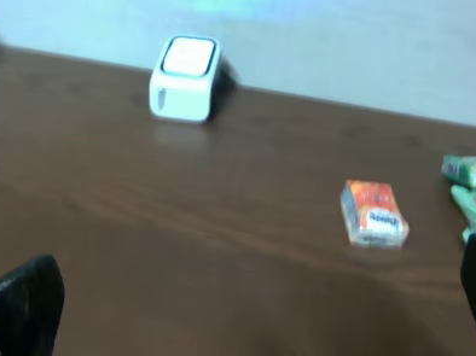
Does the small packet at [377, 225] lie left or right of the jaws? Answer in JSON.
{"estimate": "right"}
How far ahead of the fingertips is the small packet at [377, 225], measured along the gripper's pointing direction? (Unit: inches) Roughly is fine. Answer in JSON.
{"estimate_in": 10}
